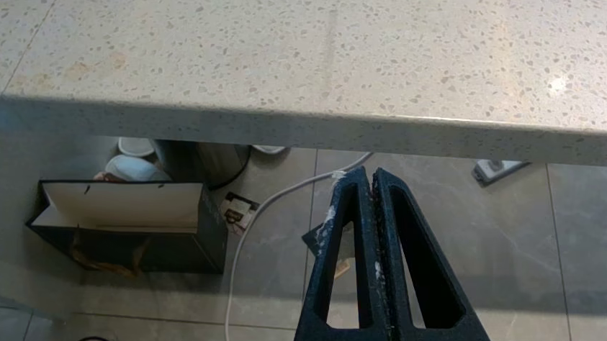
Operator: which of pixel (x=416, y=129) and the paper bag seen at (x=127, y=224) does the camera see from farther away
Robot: the paper bag seen at (x=127, y=224)
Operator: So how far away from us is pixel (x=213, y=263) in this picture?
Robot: 97.3 centimeters
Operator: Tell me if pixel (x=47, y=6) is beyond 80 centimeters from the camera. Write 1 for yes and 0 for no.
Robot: 0
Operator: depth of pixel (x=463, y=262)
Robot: 106.4 centimeters
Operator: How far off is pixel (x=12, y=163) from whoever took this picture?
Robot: 81.6 centimeters
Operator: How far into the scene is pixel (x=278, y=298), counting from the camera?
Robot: 102.9 centimeters
